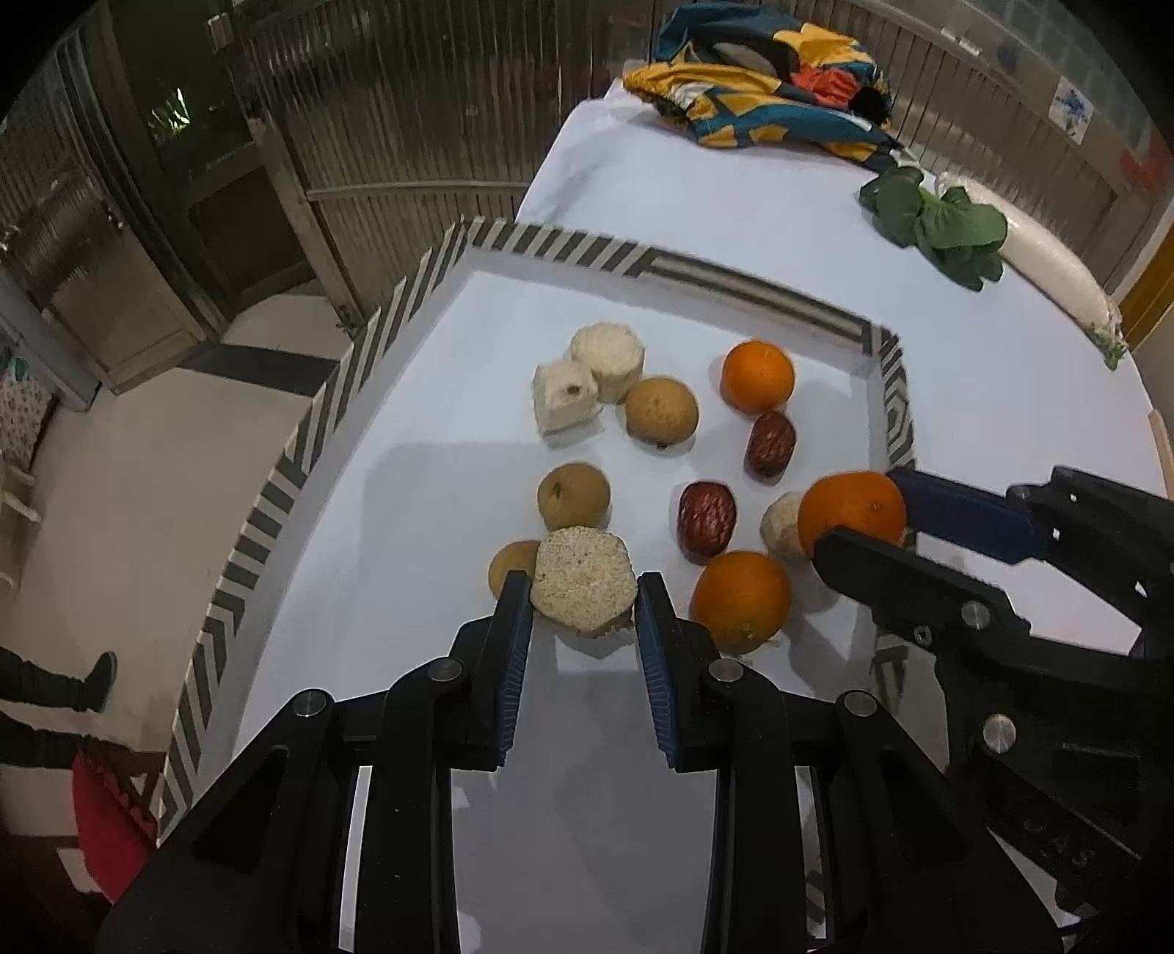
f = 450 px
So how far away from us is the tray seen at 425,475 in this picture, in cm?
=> About 17.4 cm
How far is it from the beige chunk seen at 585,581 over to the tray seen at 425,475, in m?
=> About 0.092 m
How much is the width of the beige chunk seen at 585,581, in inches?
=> About 1.1 in
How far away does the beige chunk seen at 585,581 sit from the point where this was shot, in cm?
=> About 11.4 cm
